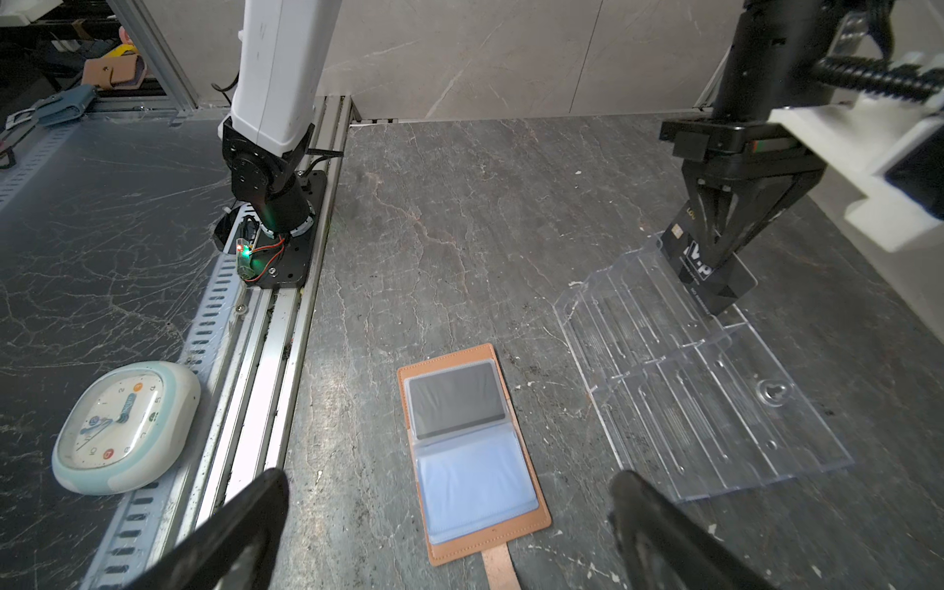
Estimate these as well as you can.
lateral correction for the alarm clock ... Left by 28 cm.
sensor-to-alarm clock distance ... 28 cm.
